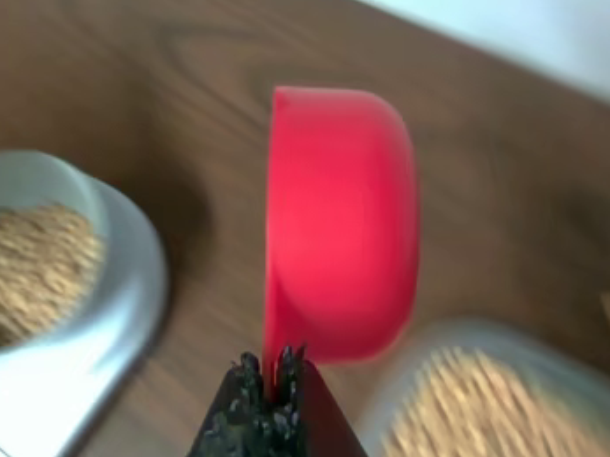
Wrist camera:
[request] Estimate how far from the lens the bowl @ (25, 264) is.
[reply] about 32.0 centimetres
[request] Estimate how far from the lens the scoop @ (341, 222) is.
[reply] about 10.6 centimetres
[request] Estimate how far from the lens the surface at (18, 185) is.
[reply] about 32.9 centimetres
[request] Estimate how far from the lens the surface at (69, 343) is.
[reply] about 31.4 centimetres
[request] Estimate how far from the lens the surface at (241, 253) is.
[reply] about 37.6 centimetres
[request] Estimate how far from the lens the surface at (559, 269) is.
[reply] about 36.6 centimetres
